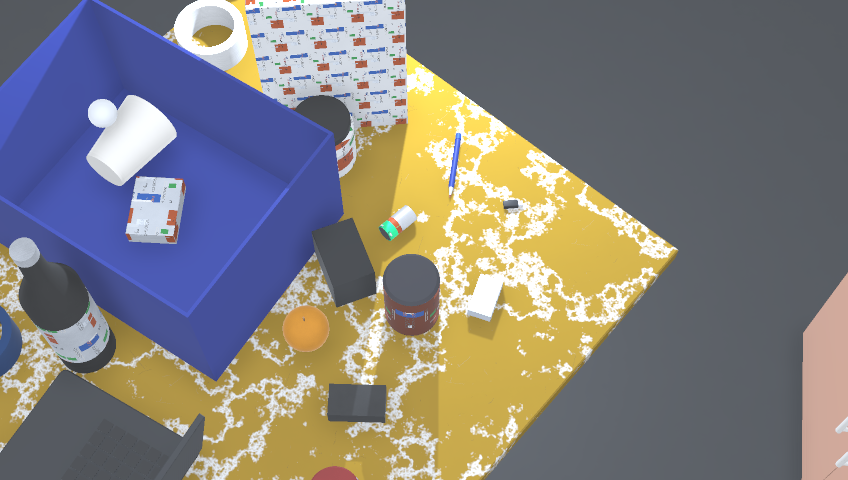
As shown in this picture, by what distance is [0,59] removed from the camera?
9.346 ft

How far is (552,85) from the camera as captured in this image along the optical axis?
9.240ft

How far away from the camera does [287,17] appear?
1.552 metres

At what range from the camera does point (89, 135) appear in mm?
1794

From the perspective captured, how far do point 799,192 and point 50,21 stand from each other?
177.2 cm

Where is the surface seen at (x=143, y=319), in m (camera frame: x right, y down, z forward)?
(-0.362, 0.103, 1.578)

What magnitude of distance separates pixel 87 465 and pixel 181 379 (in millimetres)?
162

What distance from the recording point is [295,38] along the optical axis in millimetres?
1593

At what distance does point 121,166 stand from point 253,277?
0.291 metres

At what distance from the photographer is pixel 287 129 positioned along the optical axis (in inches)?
63.18

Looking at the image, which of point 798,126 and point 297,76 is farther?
point 798,126

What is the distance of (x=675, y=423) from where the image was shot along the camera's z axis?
245.8 centimetres

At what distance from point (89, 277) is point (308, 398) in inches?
12.73

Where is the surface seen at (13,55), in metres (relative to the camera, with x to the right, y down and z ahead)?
(-0.958, -0.430, 2.854)

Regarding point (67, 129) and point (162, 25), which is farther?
point (162, 25)

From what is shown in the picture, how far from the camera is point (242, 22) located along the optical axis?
182.9cm

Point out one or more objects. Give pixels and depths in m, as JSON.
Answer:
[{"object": "box", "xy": [156, 210], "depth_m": 1.709}]

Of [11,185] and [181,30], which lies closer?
[11,185]
